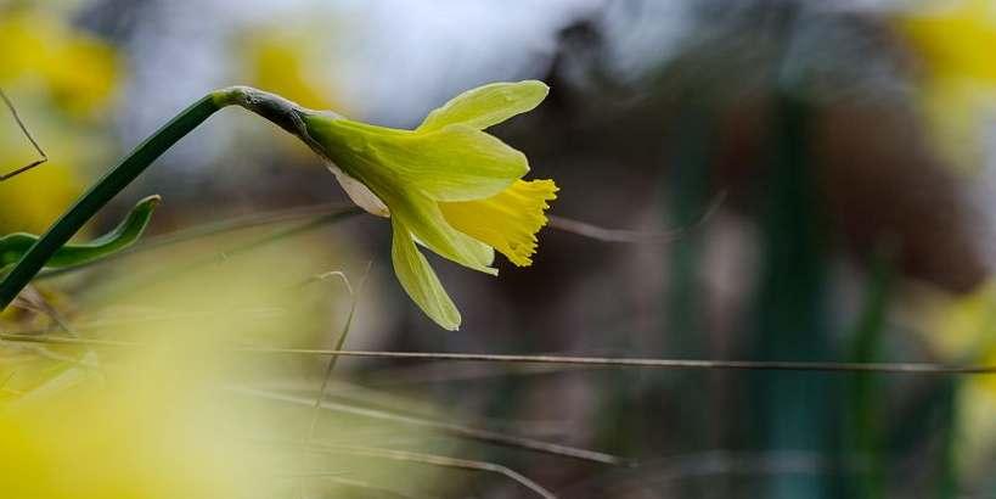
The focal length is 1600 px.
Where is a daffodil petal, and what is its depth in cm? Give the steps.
Pixel: (420, 158)
Edges: (310, 134), (524, 173)
Apparent size = √((524 − 310)² + (173 − 134)²) = 218 px
Physical size ≈ 4.0 cm
Depth = focal length × physical size ÷ apparent size = 1600 × 4.0 ÷ 218 = 29.4 cm
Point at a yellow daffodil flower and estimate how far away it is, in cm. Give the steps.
Pixel: (443, 185)
Edges: (304, 122), (538, 229)
Apparent size = √((538 − 304)² + (229 − 122)²) = 257 px
Physical size ≈ 4.8 cm
Depth = focal length × physical size ÷ apparent size = 1600 × 4.8 ÷ 257 = 29.9 cm
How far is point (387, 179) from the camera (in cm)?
30.2
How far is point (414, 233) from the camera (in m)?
0.309
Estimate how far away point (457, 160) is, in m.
0.296
